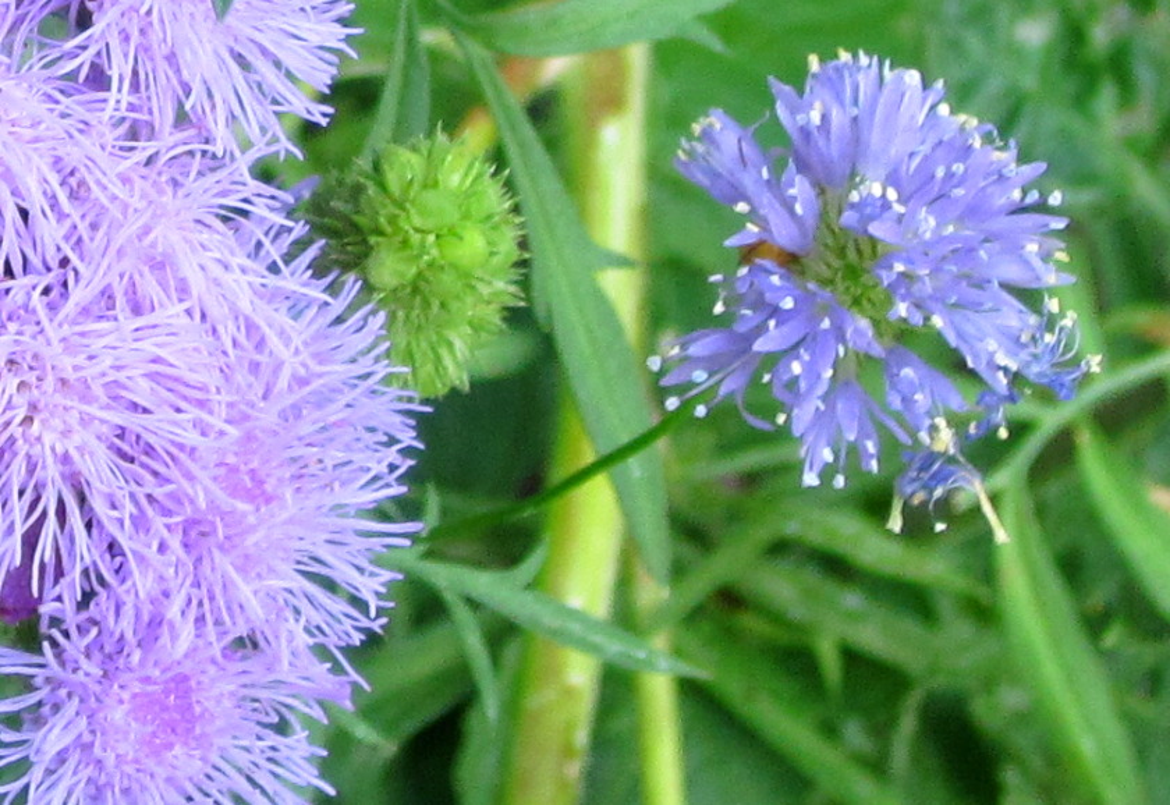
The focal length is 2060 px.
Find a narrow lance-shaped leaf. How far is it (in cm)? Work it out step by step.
Position in the image: (581, 318)
Opposite edges: (464, 38), (665, 577)
Size in the image = sqrt((665 - 464)^2 + (577 - 38)^2) = 575 px
Real size ≈ 3.8 cm
Distance from the camera = focal length * real size / size in the image = 2060 * 3.8 / 575 = 13.6 cm
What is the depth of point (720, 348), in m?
0.118
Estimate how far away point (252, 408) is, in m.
0.119
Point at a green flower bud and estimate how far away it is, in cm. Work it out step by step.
Position in the image: (425, 251)
Opposite edges: (392, 145), (464, 387)
Size in the image = sqrt((464 - 392)^2 + (387 - 145)^2) = 252 px
Real size ≈ 1.5 cm
Distance from the camera = focal length * real size / size in the image = 2060 * 1.5 / 252 = 12.3 cm
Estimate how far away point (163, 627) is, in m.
0.118
